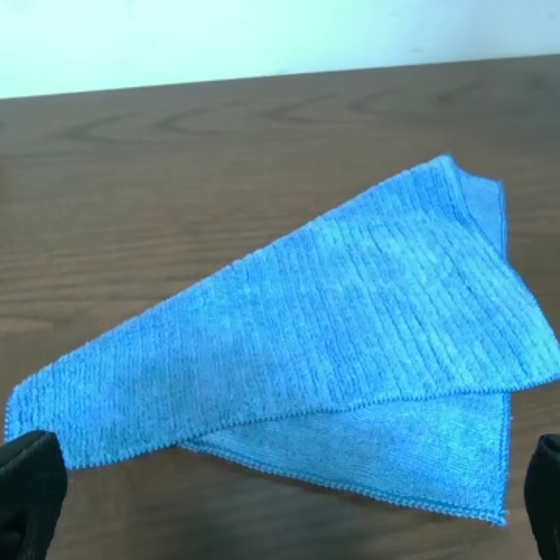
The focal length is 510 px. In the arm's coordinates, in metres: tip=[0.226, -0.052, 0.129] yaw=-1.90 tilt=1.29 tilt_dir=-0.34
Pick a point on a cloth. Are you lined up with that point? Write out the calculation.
Cloth: at (319, 343)
Going straight down, the gripper lands: below the picture
Gap right in the picture ≈ 0.021 m
Gap up in the picture ≈ 0.148 m
Picture right, in the arm's axes = (cos(yaw), sin(yaw)) = (cos(-1.90), sin(-1.90)) = (-0.323, -0.946)
Picture up, in the arm's axes = (-sin(yaw), cos(yaw)) = (0.946, -0.323)
Move = gap right * picture right + gap up * picture up = 0.021 * (-0.323, -0.946) + 0.148 * (0.946, -0.323) = (0.133, -0.068) m
New position = tip + move = (0.226, -0.052) + (0.133, -0.068) = (0.359, -0.120) m
Distance to move = sqrt(0.133^2 + (-0.068)^2) = 0.149 m
Lined up (within 0.02 m)? 0.149 >= 0.02, so no
